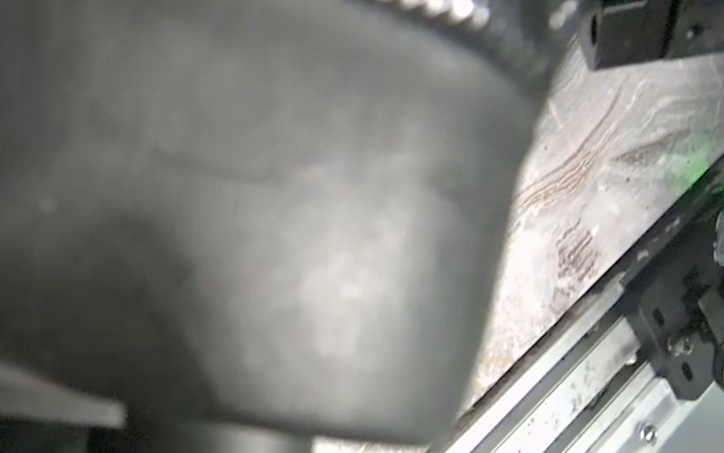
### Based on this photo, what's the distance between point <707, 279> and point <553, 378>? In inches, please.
4.5 inches

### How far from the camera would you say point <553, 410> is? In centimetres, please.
37.3 centimetres

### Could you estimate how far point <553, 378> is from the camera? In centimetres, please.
37.7 centimetres

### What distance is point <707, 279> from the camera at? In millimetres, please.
431 millimetres

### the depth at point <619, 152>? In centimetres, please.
42.2 centimetres

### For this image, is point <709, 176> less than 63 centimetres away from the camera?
yes

